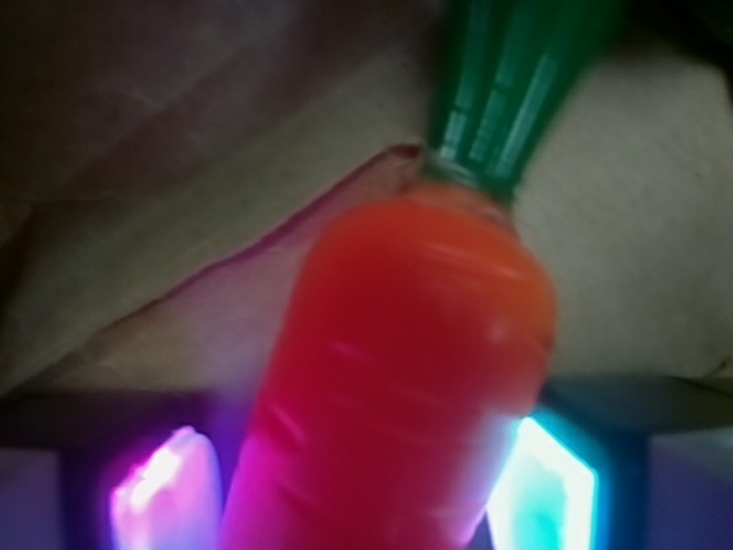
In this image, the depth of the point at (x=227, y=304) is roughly 7.6 cm.
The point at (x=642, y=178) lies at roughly 8.5 cm from the camera.
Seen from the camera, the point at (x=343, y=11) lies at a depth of 7.7 cm.
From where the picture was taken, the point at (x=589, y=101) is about 8.4 cm away.
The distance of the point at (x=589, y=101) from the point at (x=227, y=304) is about 7.8 cm.
